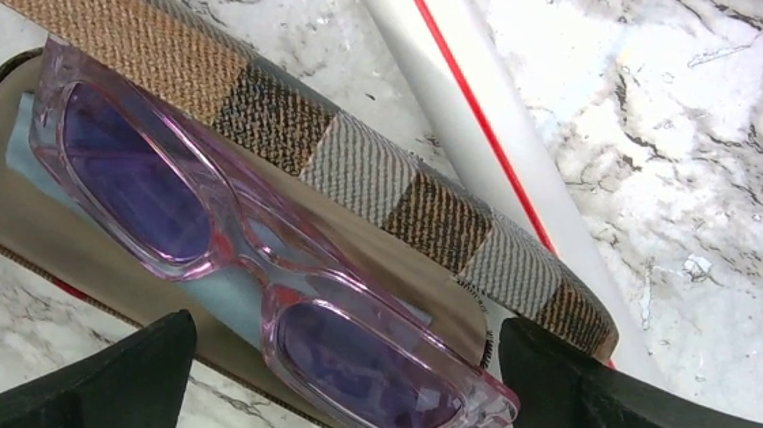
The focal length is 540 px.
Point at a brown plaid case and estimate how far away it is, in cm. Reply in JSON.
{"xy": [110, 14], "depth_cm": 8.5}
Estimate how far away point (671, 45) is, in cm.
15.1
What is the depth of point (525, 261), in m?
0.098
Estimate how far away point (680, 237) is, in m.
0.162
